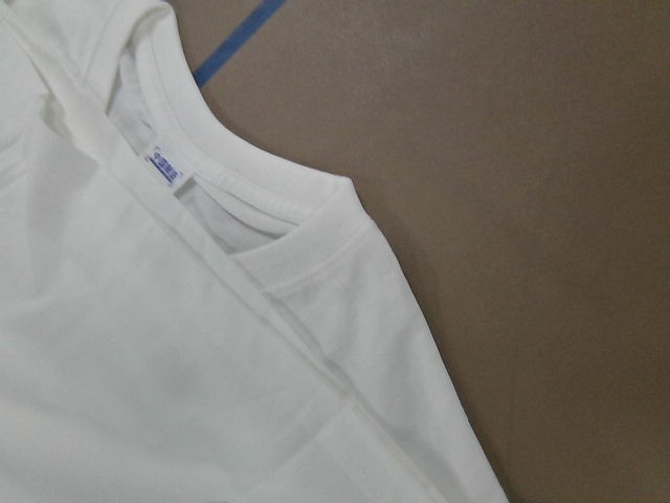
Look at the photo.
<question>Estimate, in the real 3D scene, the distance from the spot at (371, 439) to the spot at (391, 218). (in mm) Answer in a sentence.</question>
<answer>Taking depth into account, the spot at (371, 439) and the spot at (391, 218) are 96 mm apart.</answer>
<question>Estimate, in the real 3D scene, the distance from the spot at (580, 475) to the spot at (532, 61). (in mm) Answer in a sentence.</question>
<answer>Taking depth into account, the spot at (580, 475) and the spot at (532, 61) are 170 mm apart.</answer>
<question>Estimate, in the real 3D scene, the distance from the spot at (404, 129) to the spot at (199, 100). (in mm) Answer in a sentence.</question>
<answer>Taking depth into account, the spot at (404, 129) and the spot at (199, 100) are 105 mm apart.</answer>
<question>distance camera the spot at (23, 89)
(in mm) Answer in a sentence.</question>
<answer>From the viewpoint of this photo, the spot at (23, 89) is 285 mm away.</answer>
